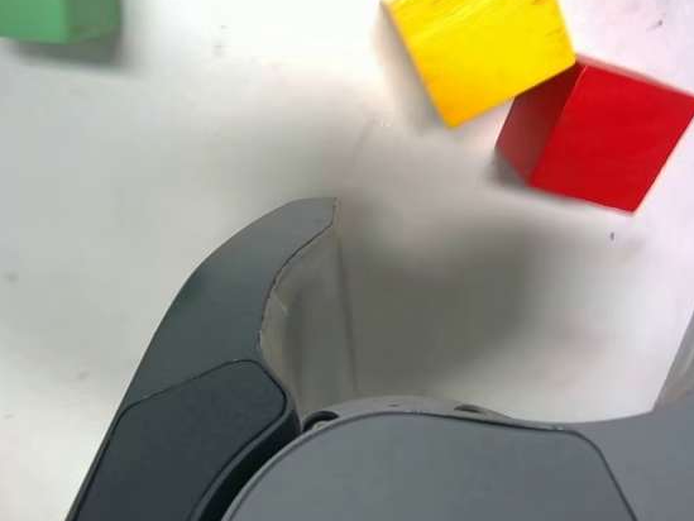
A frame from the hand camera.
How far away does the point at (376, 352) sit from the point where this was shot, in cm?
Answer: 24.8 centimeters
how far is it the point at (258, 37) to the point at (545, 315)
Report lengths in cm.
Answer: 17.6 centimeters
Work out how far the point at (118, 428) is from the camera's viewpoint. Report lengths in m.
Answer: 0.069 meters
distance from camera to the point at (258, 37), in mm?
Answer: 171 millimeters
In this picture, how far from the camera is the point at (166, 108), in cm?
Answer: 18.4 centimeters
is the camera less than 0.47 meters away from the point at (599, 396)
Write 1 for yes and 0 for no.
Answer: 1
